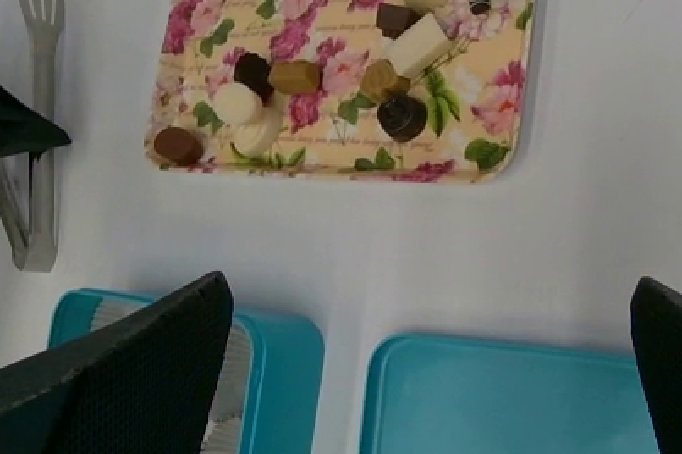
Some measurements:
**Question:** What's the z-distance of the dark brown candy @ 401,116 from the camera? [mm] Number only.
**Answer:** 381

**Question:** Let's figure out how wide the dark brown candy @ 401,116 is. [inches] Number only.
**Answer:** 1.0

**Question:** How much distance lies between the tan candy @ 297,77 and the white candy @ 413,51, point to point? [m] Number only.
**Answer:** 0.085

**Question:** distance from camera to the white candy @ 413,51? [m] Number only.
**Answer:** 0.382

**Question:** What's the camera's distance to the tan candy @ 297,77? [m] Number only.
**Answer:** 0.420

